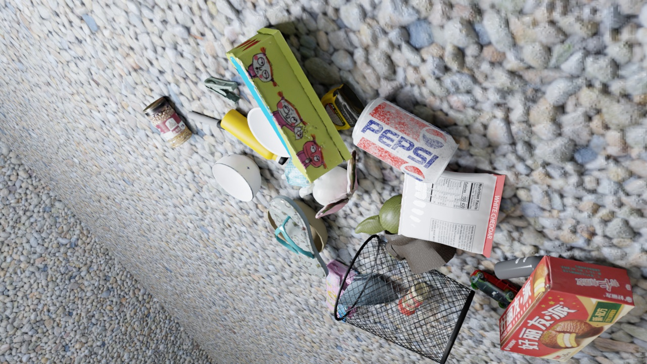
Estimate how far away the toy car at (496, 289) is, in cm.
81.8
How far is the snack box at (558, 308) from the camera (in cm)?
72.9
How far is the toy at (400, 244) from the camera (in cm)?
79.6
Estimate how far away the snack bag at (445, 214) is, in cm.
70.1
